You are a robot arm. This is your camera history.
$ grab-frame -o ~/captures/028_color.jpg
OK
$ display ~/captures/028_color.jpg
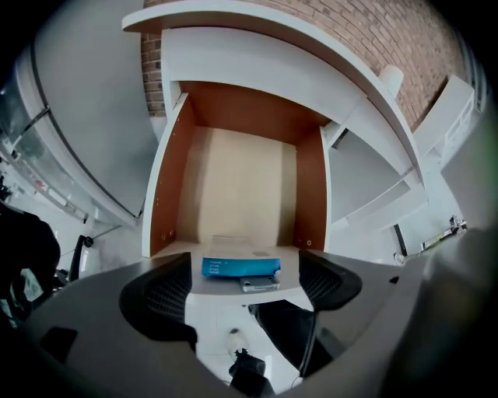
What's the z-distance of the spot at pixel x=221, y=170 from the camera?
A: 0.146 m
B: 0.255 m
B

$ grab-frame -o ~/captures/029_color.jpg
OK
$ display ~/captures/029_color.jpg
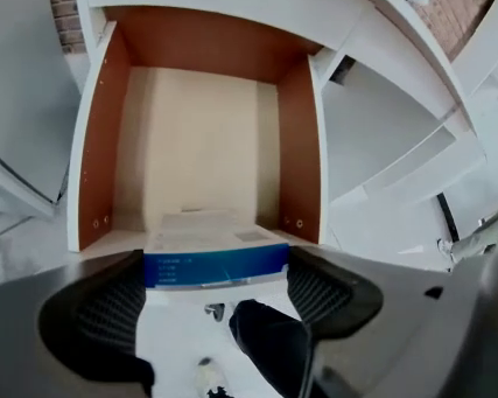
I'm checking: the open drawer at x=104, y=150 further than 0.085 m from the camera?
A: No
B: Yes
B

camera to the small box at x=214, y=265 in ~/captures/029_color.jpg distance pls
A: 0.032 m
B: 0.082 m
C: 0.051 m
B

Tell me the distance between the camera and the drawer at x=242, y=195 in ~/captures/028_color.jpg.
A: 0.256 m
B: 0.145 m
A

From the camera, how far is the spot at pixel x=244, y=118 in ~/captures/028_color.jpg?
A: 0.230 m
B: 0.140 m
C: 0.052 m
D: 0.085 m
A

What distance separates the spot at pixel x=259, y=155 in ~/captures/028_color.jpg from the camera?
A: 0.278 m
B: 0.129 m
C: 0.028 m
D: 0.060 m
A

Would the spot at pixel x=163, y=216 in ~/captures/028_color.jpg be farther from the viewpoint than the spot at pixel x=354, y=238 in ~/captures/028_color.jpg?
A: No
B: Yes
A

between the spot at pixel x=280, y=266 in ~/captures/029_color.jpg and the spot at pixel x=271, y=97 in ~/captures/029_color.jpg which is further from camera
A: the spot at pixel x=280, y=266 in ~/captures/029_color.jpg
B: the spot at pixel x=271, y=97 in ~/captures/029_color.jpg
B

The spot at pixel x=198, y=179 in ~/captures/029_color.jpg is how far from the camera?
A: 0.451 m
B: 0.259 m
B

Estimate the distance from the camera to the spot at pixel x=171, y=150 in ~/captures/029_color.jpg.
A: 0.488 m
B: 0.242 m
B

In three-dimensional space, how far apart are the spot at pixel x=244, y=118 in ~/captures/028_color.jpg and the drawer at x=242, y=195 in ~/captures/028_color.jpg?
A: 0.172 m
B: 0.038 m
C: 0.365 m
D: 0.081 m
A

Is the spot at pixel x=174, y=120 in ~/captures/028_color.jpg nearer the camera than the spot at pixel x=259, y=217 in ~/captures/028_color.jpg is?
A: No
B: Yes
B

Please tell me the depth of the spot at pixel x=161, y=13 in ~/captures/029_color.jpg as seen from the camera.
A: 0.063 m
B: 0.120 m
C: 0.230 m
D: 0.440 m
B

